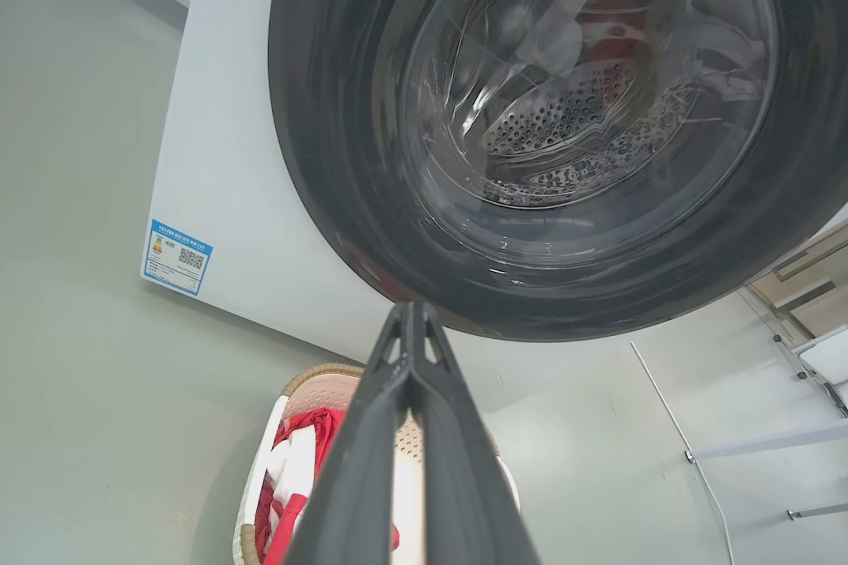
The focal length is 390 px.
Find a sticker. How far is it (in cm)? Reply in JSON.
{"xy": [179, 254], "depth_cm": 49.4}
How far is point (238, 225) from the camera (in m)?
0.454
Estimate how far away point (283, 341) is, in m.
0.589
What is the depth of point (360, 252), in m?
0.432
